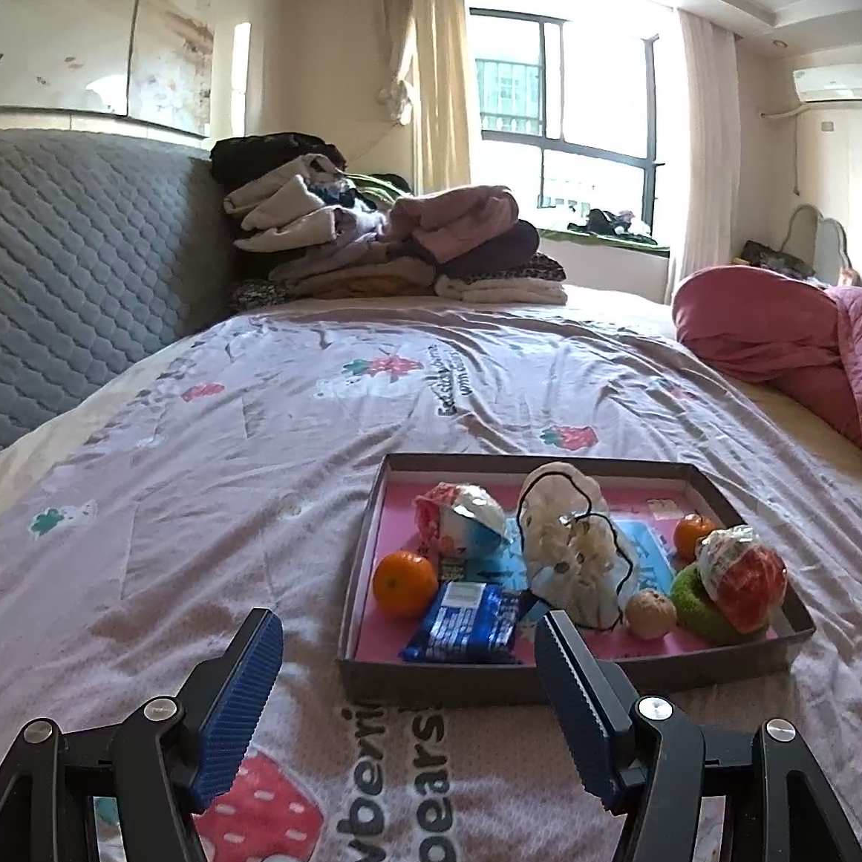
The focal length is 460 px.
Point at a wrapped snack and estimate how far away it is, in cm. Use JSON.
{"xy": [462, 517], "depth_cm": 29.3}
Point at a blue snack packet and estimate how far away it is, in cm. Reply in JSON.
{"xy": [465, 632], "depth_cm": 23.2}
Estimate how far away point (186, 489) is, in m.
0.39
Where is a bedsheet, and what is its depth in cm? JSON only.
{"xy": [198, 494], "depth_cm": 38.0}
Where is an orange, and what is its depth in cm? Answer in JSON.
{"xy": [404, 583], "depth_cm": 25.8}
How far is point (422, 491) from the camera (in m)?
0.39
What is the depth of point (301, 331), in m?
0.80
